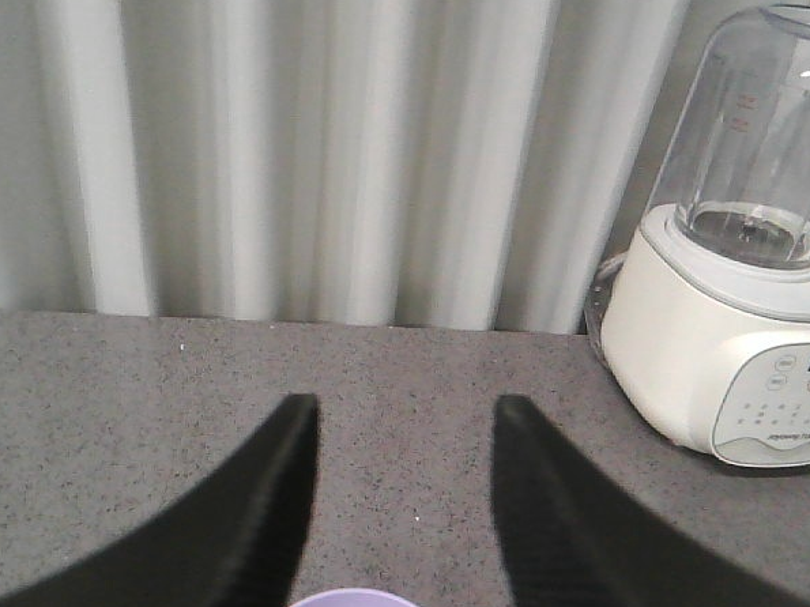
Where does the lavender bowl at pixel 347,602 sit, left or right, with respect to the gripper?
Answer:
left
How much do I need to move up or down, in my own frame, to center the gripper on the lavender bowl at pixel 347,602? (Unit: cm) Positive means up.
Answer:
-25.7
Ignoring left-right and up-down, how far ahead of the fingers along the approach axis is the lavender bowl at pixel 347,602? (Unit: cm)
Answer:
20.9
